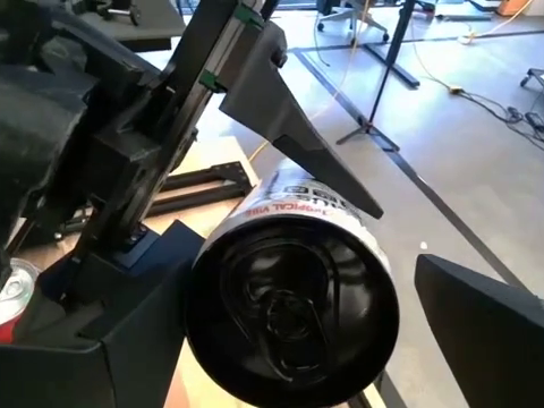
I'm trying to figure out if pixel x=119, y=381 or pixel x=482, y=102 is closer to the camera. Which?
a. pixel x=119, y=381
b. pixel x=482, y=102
a. pixel x=119, y=381
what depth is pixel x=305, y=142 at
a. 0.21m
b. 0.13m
b. 0.13m
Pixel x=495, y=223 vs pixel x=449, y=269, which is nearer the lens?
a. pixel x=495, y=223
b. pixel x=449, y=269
b. pixel x=449, y=269
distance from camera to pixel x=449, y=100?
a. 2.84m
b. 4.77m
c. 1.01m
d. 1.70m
a. 2.84m
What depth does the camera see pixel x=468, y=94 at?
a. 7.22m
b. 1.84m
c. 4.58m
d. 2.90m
d. 2.90m
